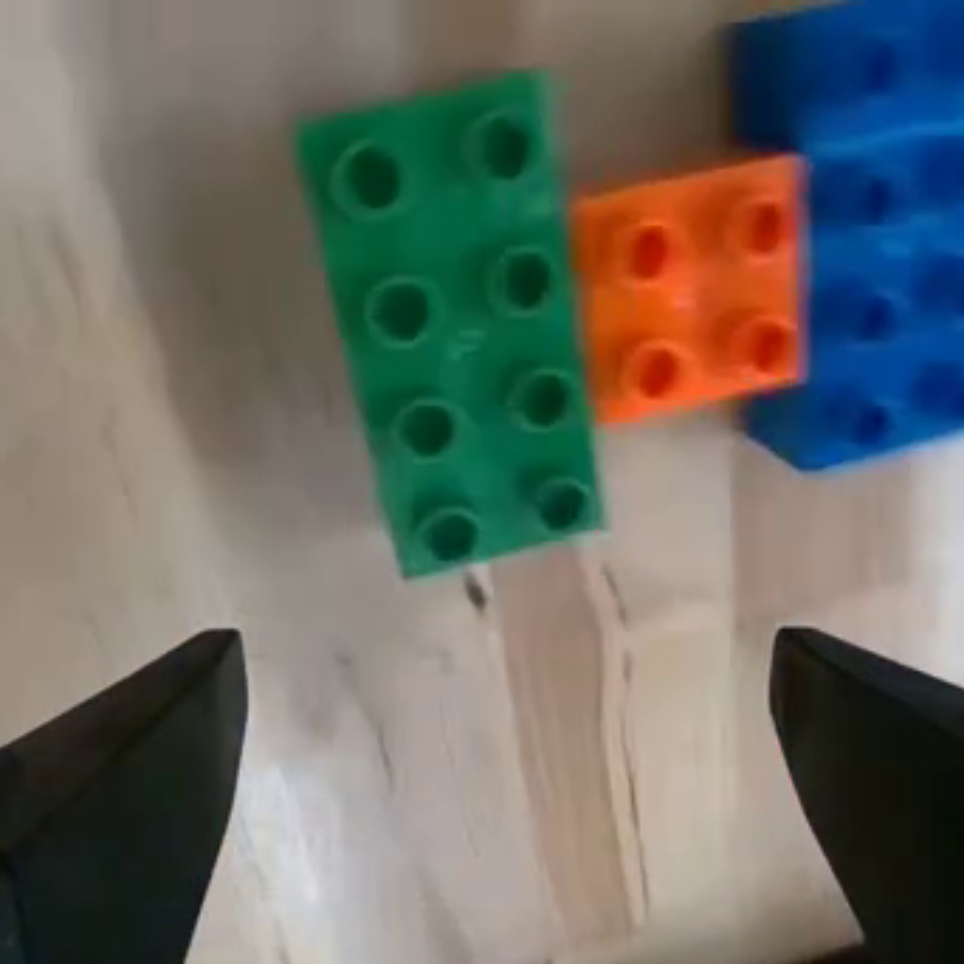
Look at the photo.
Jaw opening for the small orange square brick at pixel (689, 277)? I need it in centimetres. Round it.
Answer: 3cm
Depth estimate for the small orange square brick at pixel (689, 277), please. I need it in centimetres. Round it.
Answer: 13cm
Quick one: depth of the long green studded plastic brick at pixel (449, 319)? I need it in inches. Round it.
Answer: 5in
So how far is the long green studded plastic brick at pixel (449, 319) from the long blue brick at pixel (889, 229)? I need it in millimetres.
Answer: 67mm
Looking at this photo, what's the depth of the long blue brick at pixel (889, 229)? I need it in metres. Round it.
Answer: 0.13m
